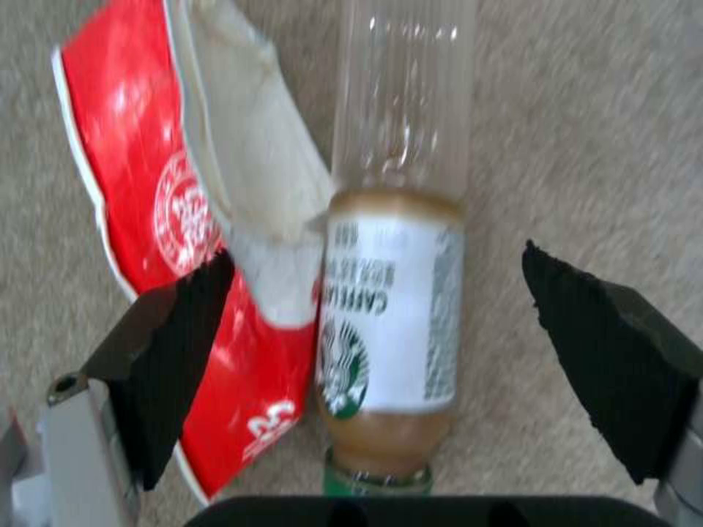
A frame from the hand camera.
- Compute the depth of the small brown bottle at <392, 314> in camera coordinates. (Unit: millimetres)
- 109 millimetres, roughly.
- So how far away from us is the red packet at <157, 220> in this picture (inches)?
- Maybe 5.8 inches.
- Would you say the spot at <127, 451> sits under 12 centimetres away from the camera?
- yes
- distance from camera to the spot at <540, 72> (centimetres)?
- 17.1 centimetres.
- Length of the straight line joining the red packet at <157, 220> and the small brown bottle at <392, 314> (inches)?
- My estimate is 4.1 inches.
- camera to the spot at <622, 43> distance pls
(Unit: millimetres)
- I'd say 168 millimetres.
